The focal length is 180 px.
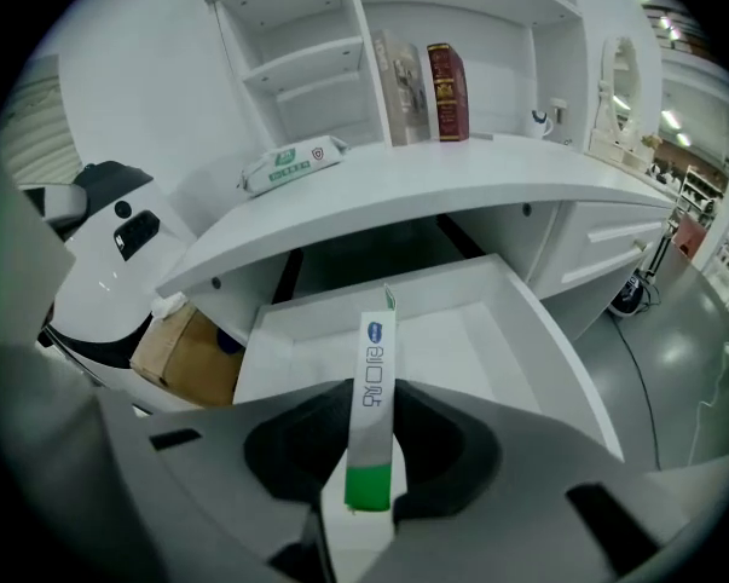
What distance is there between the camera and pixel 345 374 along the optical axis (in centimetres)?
21.3

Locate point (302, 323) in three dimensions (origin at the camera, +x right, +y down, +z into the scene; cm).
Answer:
(-8.3, 4.3, 23.9)

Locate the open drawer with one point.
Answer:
(553, 344)

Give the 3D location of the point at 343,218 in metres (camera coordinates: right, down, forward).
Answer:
(-0.013, -0.045, 0.109)

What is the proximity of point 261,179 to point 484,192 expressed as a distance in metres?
0.292

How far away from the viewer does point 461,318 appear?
0.222 meters

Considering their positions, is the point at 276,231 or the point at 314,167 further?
the point at 314,167

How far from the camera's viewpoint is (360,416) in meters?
0.093

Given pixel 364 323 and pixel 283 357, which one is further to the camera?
pixel 283 357

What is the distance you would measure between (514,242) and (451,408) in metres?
0.207

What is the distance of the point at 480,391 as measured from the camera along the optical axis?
159 millimetres

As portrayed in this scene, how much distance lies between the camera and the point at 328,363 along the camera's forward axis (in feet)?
0.750

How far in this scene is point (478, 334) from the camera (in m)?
0.200

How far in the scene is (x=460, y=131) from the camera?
296 mm

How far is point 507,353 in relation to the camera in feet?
0.568

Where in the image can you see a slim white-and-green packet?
[374, 380]

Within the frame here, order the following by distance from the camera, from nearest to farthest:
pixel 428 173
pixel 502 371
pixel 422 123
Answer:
1. pixel 428 173
2. pixel 502 371
3. pixel 422 123

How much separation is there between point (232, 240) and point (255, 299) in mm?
136

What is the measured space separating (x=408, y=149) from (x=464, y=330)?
32.6 centimetres
